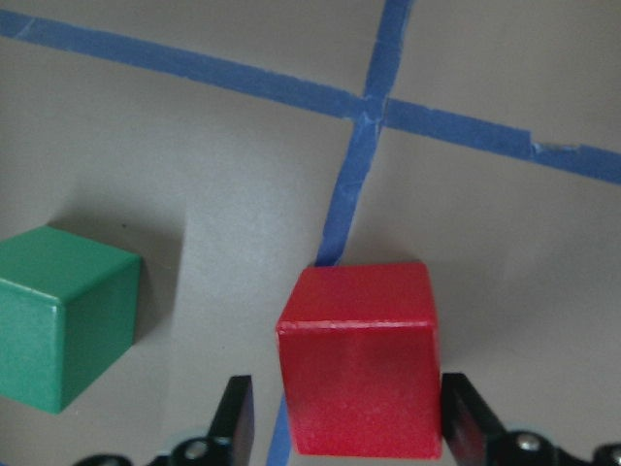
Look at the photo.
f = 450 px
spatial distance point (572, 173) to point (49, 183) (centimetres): 20.5
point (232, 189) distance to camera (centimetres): 17.8
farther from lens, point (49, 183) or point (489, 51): point (49, 183)
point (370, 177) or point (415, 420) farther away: point (370, 177)
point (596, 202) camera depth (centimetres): 15.5
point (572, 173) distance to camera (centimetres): 15.4
